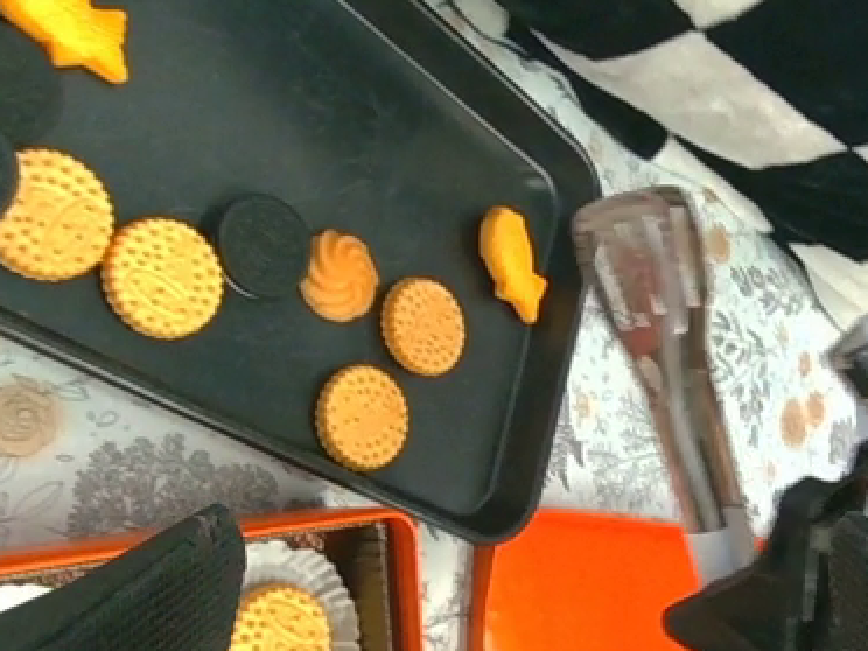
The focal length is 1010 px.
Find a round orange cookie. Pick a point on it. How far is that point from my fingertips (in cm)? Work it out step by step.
Where the fingertips would meet: at (538, 525), depth ≈ 14.9 cm
Round orange cookie: at (360, 409), depth ≈ 46.5 cm
Forward = object depth − fingertip depth = 46.5 − 14.9 = 31.6 cm
Right of the fingertips ≈ -8.7 cm
Down from the fingertips ≈ -1.4 cm
Straight-line distance = √(forward² + right² + down²) = √(31.6² + (-8.7)² + (-1.4)²) = 32.8 cm
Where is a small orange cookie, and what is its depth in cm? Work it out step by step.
Pixel: (159, 269)
Edges: (105, 259), (220, 297)
Size in the image = √((220 − 105)² + (297 − 259)²) = 121 px
Actual size ≈ 4.7 cm
Depth = focal length × actual size ÷ size in the image = 1010 × 4.7 ÷ 121 = 39.2 cm
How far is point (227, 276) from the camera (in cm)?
42.1
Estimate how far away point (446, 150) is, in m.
0.533
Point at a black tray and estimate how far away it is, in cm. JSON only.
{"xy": [311, 96], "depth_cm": 47.0}
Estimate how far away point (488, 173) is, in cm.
55.4
